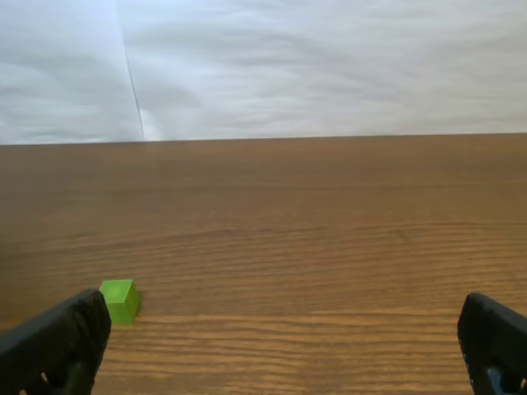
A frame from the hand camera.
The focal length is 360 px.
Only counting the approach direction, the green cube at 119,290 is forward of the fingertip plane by 15.6 centimeters.
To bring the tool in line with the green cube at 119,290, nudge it left.
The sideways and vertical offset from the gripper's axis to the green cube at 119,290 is 14.1 centimeters to the left and 13.7 centimeters down.
